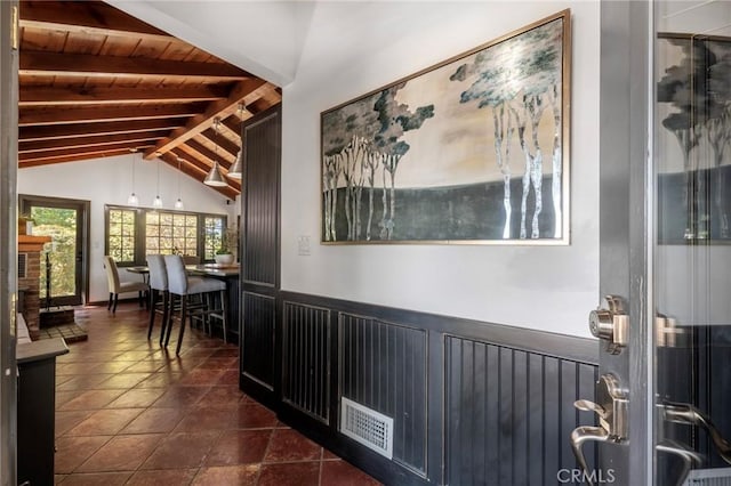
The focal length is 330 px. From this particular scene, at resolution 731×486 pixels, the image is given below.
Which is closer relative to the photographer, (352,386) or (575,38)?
(575,38)

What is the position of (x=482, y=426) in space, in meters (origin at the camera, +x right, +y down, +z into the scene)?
(0.48, 0.75, 1.36)

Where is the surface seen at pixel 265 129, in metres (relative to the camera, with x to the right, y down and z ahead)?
(-0.78, -0.89, 2.60)

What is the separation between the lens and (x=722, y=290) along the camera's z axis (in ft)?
1.99

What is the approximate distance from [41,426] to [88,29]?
2.64 meters

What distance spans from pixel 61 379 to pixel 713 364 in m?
4.37

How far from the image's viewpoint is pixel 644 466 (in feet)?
1.78

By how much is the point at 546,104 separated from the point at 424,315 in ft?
3.26

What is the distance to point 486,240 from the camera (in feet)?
4.42

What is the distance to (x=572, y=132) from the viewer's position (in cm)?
113

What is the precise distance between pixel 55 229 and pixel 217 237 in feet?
11.0

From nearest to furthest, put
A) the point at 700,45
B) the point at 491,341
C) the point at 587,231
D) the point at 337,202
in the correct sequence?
the point at 700,45 → the point at 587,231 → the point at 491,341 → the point at 337,202

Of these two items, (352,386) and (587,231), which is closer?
(587,231)

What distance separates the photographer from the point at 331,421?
2012 millimetres

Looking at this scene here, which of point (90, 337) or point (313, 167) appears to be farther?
point (90, 337)

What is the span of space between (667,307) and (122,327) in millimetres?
6224

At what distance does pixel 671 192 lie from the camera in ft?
1.92

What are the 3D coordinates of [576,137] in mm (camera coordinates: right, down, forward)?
(718, -360, 1127)

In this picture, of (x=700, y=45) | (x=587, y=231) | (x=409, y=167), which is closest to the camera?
(x=700, y=45)

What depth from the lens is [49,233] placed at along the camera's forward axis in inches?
240

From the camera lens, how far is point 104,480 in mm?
1758

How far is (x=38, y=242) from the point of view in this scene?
404cm

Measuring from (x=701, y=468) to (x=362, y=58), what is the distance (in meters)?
2.02
